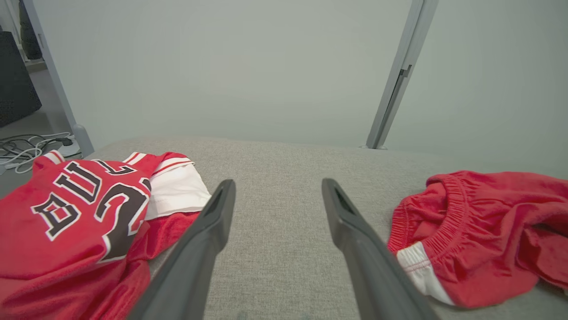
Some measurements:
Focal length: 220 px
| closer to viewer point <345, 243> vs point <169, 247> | Point <345, 243> |
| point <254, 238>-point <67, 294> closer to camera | Point <67, 294> |
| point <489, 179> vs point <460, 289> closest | Point <460, 289> |
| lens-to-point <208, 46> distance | 23.0 inches |
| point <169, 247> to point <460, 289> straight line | 10.2 inches |
